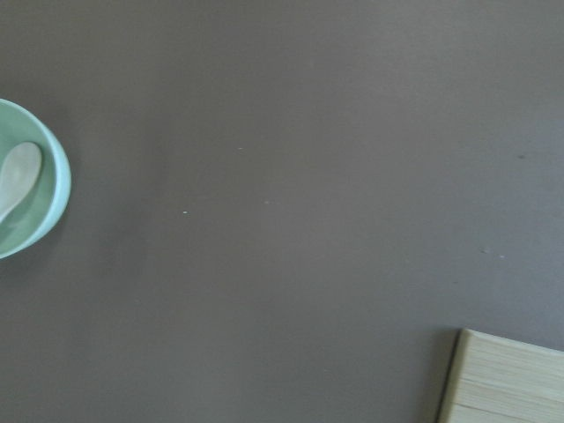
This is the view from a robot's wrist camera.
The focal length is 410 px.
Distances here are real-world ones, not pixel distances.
how far between point (387, 324) and point (338, 260)
Tell me briefly.
About 7.4 cm.

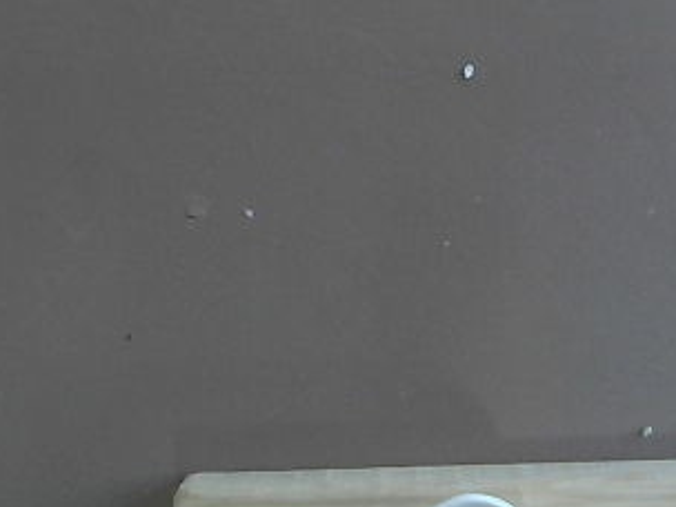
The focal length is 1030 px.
how far between point (101, 414) and point (450, 221)
Tell me briefly.
About 11.3 cm.

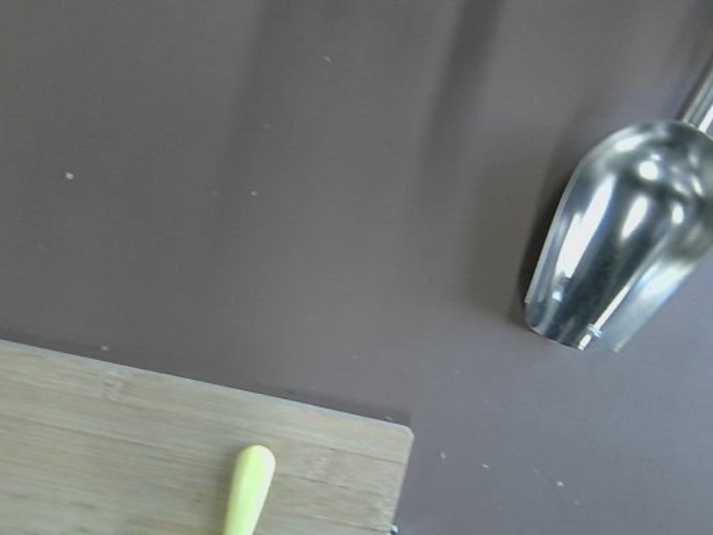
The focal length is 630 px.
how far between point (653, 255) and point (545, 90)
Tell me briefly.
About 12.4 cm.

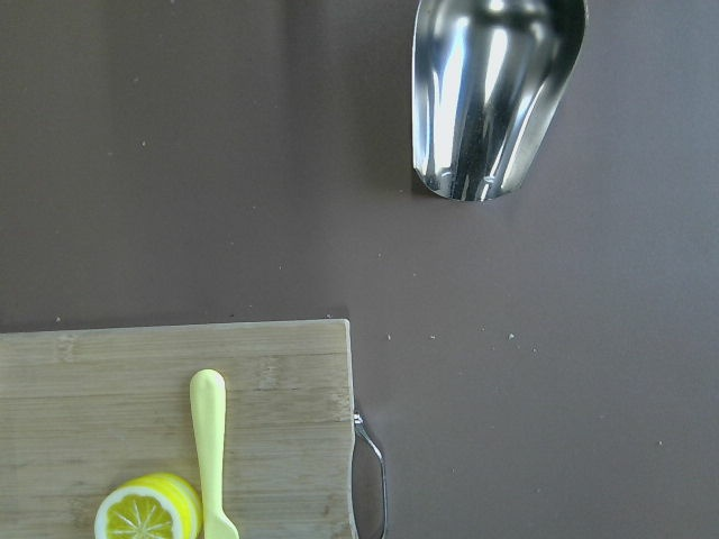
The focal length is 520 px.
how far between point (181, 423) and point (539, 359)
Tell me briefly.
About 24.0 cm.

